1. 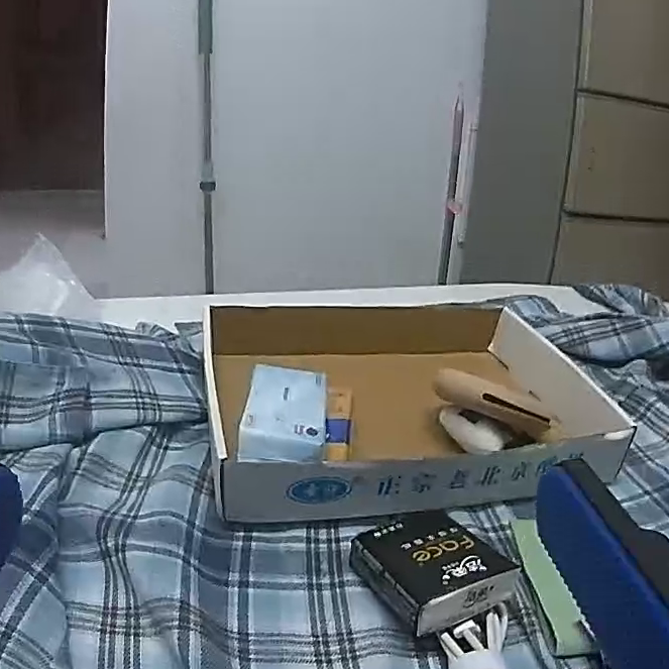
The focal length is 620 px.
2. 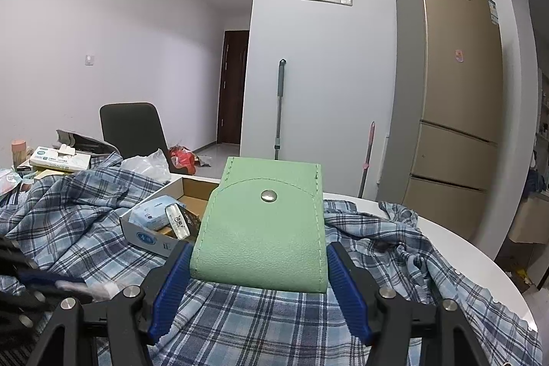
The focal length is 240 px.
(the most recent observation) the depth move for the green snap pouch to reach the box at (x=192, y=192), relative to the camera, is farther
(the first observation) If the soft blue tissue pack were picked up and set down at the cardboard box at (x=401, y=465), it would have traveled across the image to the right.
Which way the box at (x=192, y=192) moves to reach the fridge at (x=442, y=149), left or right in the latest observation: right.
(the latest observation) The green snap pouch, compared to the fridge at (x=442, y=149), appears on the left side in the image.
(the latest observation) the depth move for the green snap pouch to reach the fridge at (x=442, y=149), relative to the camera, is farther
